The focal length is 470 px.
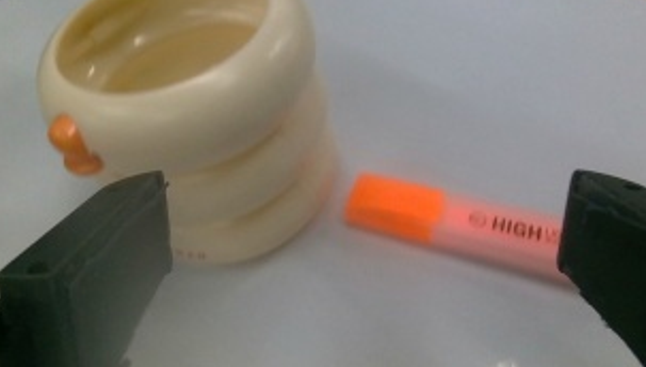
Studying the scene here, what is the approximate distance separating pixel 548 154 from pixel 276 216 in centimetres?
13.6

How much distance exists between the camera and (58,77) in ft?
0.48

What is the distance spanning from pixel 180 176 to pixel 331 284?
0.266 feet

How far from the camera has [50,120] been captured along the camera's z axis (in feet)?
0.49

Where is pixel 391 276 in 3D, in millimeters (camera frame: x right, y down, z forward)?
(29, 39, 199)

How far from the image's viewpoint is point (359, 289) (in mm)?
198

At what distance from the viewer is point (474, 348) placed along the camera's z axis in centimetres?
17.8

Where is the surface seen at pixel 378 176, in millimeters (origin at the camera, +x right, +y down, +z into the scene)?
(25, -4, 212)

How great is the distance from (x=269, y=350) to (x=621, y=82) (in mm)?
224

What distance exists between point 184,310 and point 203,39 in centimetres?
12.0

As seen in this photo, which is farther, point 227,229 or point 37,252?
point 227,229

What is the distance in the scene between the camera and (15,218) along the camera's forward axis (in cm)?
24.5

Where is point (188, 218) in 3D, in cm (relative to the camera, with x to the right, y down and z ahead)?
(-5.0, 1.3, 17.4)

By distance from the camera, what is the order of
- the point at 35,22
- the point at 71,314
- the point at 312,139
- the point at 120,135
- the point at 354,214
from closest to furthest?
the point at 71,314
the point at 120,135
the point at 312,139
the point at 354,214
the point at 35,22

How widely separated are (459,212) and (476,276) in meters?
0.03

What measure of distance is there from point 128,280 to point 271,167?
98mm

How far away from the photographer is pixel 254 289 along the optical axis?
204 millimetres

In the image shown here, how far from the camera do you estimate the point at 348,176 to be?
0.760ft

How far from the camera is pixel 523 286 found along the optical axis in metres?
0.19

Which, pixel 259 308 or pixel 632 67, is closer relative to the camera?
pixel 259 308

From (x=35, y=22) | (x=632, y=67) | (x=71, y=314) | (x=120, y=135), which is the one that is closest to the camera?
(x=71, y=314)

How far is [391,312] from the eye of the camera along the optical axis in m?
0.19

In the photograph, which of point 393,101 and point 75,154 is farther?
point 393,101
